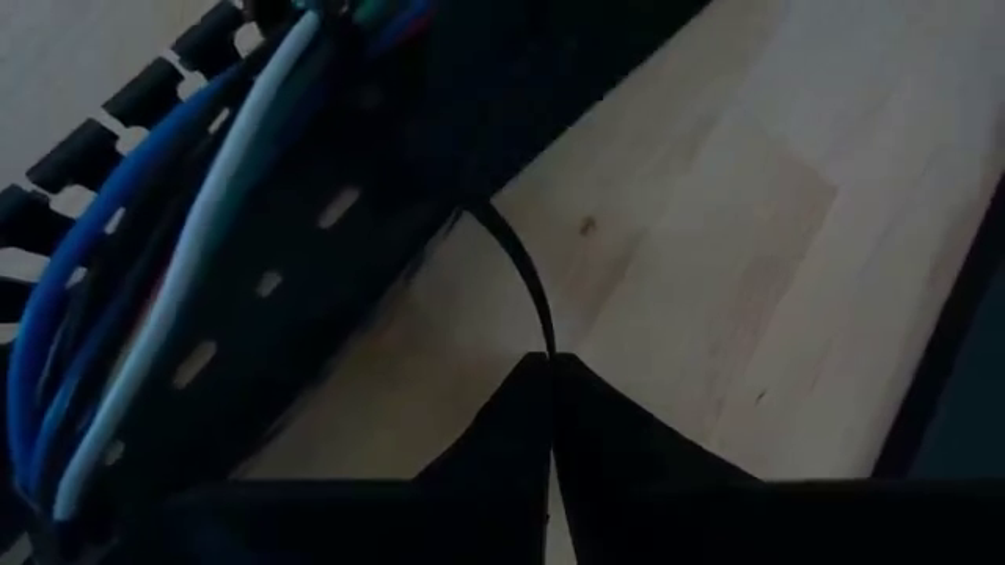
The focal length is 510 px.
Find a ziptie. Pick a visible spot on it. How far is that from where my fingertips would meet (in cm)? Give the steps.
Where the fingertips would meet: pixel (553, 375), depth ~ 11.0 cm
Ziptie: pixel (531, 272), depth ~ 13.7 cm
Forward = object depth - fingertip depth = 13.7 - 11.0 = 2.7 cm
Right of the fingertips ~ -0.3 cm
Down from the fingertips ~ -2.3 cm
Straight-line distance = sqrt(forward**2 + right**2 + down**2) = sqrt(2.7**2 + (-0.3)**2 + (-2.3)**2) = 3.6 cm
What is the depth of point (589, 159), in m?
0.144
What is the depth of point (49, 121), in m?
0.121
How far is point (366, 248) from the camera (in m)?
0.113
